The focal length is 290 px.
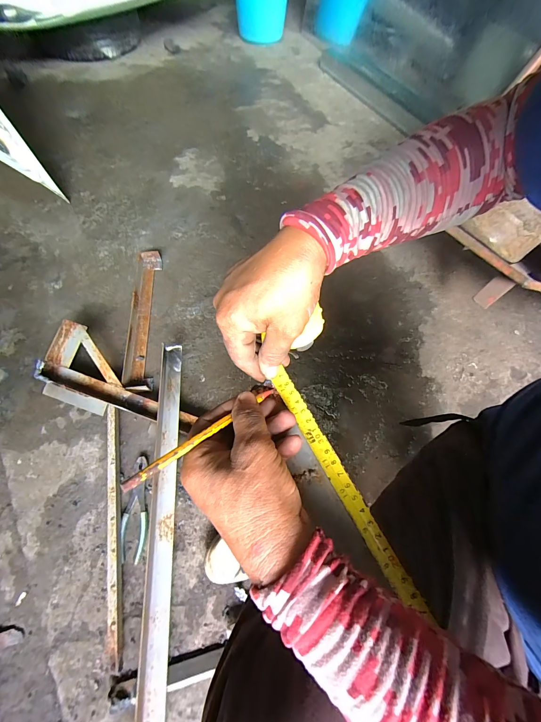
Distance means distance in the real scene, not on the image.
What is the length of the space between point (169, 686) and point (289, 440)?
58.6 centimetres

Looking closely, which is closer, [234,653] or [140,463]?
[234,653]

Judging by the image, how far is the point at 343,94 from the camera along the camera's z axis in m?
1.464

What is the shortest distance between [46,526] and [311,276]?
2.478 feet

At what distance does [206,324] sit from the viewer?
853 millimetres

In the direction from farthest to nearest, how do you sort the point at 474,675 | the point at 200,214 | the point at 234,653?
the point at 200,214 → the point at 234,653 → the point at 474,675

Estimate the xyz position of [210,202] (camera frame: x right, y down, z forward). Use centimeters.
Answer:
(-23.3, -61.9, 113.4)

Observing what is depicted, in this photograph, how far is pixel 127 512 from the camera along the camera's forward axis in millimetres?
622

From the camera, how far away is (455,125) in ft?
0.749

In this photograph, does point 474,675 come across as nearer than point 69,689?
Yes

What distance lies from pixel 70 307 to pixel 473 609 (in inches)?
41.76

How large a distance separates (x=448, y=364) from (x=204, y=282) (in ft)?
2.534

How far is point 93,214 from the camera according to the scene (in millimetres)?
1081

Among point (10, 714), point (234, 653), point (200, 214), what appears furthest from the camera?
point (200, 214)

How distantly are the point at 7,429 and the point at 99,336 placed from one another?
0.997 feet

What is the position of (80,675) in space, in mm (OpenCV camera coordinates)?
(-334, 553, 511)

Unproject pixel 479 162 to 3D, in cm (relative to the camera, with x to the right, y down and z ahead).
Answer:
(16.5, -15.7, 22.9)

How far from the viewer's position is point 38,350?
0.796 meters

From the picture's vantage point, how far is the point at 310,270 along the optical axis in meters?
0.212

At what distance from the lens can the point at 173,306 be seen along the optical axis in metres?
0.892

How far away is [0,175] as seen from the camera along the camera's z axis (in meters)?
1.176

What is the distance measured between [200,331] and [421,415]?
64.0 cm

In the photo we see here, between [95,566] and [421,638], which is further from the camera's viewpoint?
[95,566]
